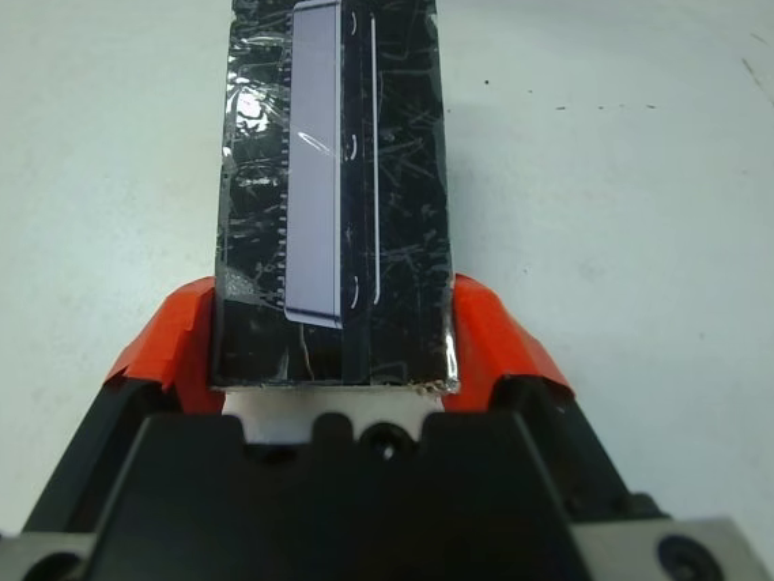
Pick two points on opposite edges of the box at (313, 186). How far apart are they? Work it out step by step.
True span ~ 6.1 cm
Edge pixels: (222, 186), (445, 186)
Span in pixels = 445 - 222 = 223 px
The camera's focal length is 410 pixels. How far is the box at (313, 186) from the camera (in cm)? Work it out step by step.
Depth = focal length * true span / span in pixels = 410 * 6.1 / 223 = 11.2 cm
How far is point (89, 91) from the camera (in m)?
0.20
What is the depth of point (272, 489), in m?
0.05
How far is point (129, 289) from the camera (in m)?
0.15
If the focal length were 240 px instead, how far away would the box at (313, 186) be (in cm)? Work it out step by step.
Depth = focal length * true span / span in pixels = 240 * 6.1 / 223 = 6.6 cm
